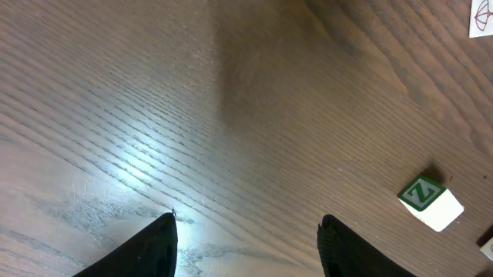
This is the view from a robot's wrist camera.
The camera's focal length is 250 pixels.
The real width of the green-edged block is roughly 30 millimetres.
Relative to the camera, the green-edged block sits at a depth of 217 millimetres.
